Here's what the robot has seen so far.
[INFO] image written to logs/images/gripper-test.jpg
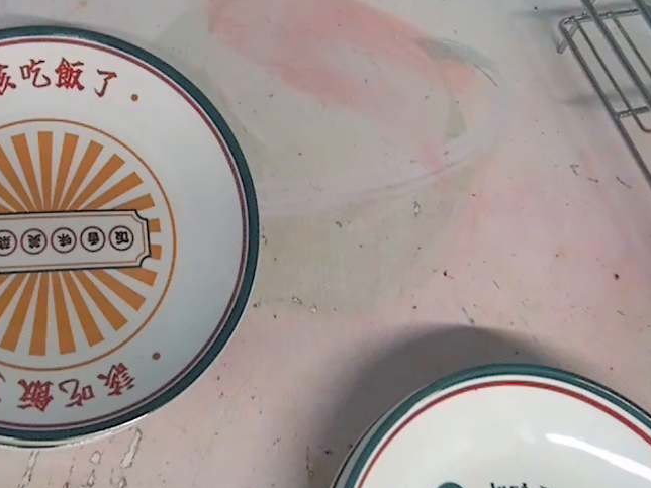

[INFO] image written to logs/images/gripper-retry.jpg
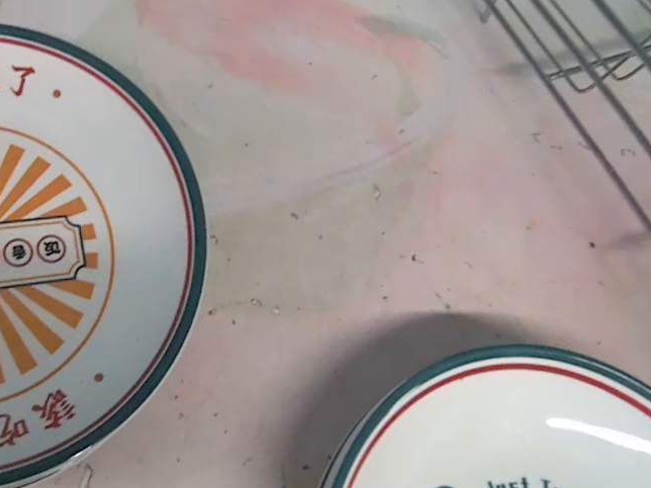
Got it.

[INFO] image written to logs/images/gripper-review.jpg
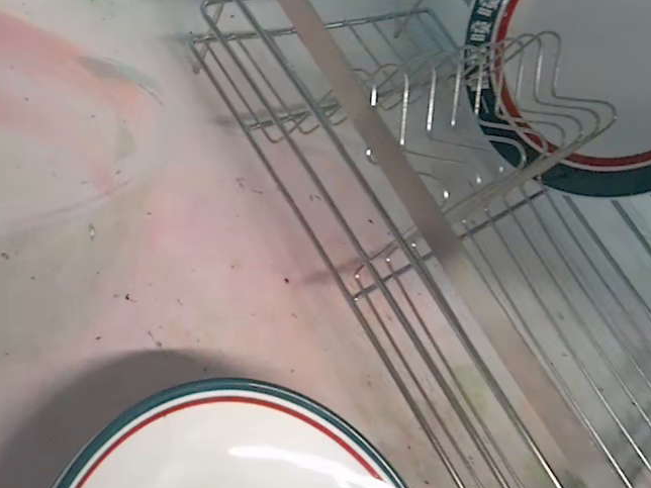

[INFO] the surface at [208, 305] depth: 13.8 inches
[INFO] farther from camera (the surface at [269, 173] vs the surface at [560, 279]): The surface at [560, 279]
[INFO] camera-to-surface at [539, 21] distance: 20.9 inches
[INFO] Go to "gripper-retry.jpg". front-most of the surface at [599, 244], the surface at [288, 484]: The surface at [288, 484]
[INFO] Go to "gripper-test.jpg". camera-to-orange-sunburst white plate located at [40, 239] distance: 11.0 inches
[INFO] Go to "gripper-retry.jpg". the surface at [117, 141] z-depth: 10.9 inches
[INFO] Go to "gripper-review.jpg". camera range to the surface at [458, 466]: 16.2 inches
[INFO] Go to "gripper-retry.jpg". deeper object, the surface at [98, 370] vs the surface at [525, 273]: The surface at [525, 273]
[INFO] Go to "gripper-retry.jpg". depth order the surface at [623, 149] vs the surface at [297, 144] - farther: The surface at [623, 149]
